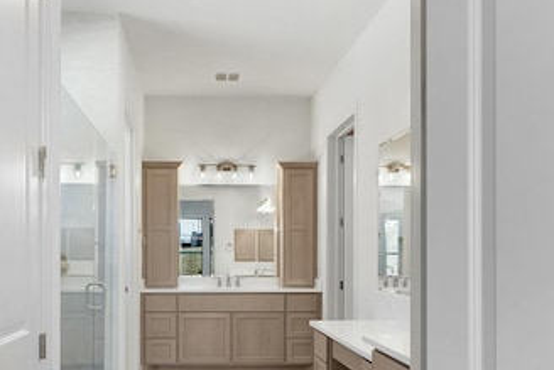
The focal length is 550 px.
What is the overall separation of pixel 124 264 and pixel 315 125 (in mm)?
2754

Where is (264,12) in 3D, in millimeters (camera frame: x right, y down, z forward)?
(-110, -1189, 3999)

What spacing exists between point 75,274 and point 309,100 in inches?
162

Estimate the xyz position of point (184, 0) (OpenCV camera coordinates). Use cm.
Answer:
(-63, -122, 376)

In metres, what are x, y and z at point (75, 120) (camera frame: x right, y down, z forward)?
(-0.99, -0.32, 2.62)

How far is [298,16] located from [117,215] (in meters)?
1.91

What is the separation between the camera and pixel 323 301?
5361mm

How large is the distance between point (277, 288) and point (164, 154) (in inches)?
74.5

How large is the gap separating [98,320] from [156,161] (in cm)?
288

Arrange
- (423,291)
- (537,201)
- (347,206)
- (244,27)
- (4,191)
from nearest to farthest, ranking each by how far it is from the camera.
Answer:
(537,201)
(423,291)
(4,191)
(244,27)
(347,206)

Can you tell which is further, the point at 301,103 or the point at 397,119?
the point at 301,103

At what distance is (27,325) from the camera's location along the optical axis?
4.84 ft

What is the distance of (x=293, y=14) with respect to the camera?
13.3 feet

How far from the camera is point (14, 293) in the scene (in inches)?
54.2

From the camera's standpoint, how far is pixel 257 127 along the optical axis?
6.11m

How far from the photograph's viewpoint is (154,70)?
200 inches

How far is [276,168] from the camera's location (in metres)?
6.04

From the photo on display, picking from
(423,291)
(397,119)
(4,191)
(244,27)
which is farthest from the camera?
(244,27)

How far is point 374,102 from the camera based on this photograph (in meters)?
4.04

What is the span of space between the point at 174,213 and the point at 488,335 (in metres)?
4.85

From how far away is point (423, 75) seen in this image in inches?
45.1

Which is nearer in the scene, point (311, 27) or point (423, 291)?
point (423, 291)

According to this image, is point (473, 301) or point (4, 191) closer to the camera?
point (473, 301)
